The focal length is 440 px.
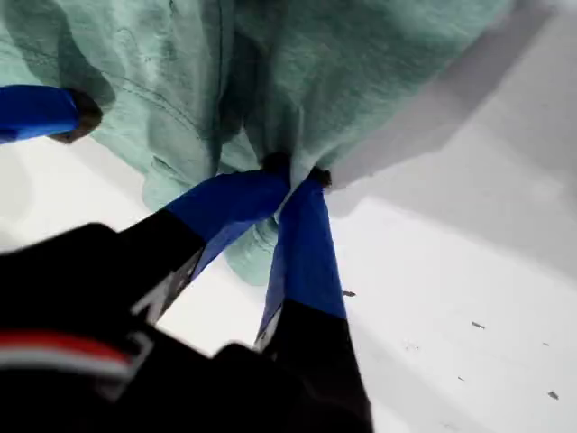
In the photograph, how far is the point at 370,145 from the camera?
0.459 feet

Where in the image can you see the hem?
(297,176)

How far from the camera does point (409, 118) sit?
12.8cm
